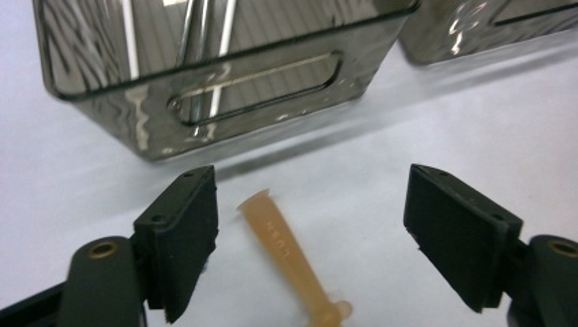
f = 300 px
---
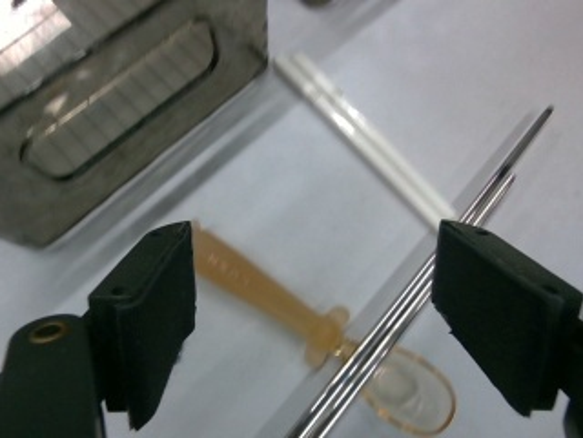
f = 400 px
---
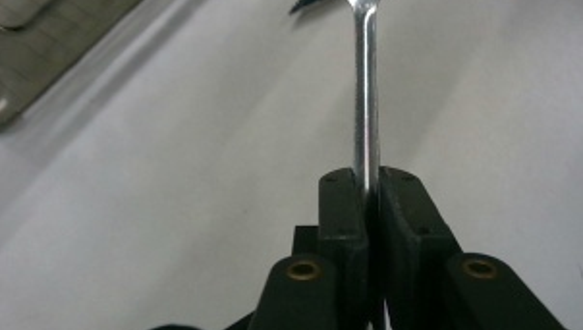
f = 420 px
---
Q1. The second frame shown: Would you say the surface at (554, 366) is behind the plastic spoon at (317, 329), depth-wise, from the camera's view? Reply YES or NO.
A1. NO

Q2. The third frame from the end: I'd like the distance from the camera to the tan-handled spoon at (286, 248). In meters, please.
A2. Roughly 0.157 m from the viewpoint.

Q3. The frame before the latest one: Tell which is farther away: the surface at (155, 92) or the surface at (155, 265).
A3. That's the surface at (155, 92).

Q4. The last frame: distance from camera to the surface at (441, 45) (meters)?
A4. Roughly 0.195 m from the viewpoint.

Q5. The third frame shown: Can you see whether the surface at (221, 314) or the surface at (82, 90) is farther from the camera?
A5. It would be the surface at (82, 90).

